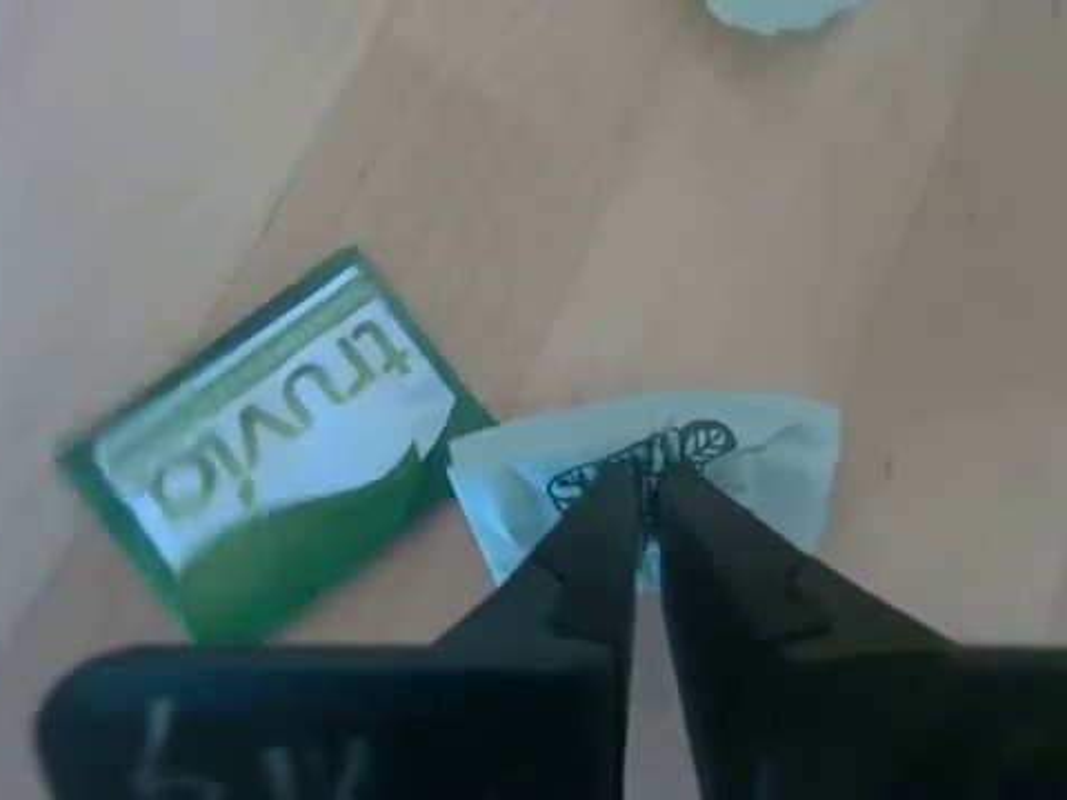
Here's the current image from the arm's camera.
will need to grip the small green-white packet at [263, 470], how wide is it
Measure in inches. 2.0
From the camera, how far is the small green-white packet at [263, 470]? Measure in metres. 0.104
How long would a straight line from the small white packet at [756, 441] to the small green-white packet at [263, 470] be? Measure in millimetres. 73
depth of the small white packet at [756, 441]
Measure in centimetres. 11.1
